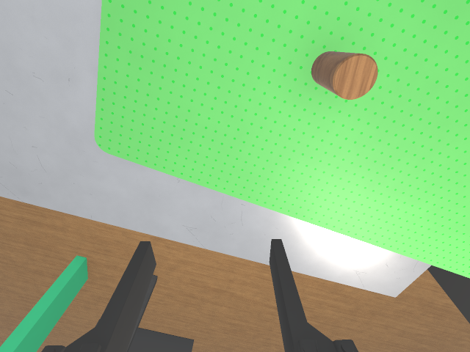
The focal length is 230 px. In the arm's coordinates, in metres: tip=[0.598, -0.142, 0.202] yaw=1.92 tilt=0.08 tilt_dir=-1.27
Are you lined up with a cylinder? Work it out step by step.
Cylinder: pixel (345, 73)
Where the gripper would land: (230, 160)
Gap right in the image ≈ 0.084 m
Gap up in the image ≈ 0.097 m
Image right, in the arm's axes = (cos(yaw), sin(yaw)) = (cos(1.92), sin(1.92)) = (-0.342, 0.940)
Image up, in the arm's axes = (-sin(yaw), cos(yaw)) = (-0.940, -0.342)
Move = gap right * image right + gap up * image up = 0.084 * (-0.342, 0.940) + 0.097 * (-0.940, -0.342) = (-0.120, 0.046) m
Target = tip + move = (0.598, -0.142) + (-0.120, 0.046) = (0.478, -0.096) m
Distance to move = sqrt((-0.120)^2 + 0.046^2) = 0.129 m
Lined up (within 0.02 m)? 0.129 >= 0.02, so no
